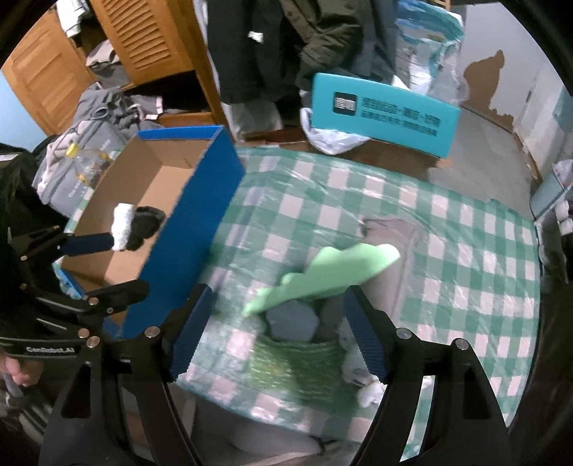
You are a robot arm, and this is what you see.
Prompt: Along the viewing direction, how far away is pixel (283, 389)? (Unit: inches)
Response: 8.7 inches

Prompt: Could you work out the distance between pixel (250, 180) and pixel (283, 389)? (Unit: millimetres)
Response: 320 millimetres

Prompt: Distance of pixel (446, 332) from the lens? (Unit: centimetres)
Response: 22.4 centimetres

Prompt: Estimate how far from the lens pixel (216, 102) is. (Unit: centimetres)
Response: 73.1 centimetres

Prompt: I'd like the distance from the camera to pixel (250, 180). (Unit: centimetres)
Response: 36.6 centimetres

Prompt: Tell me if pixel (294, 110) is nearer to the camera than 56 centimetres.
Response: no

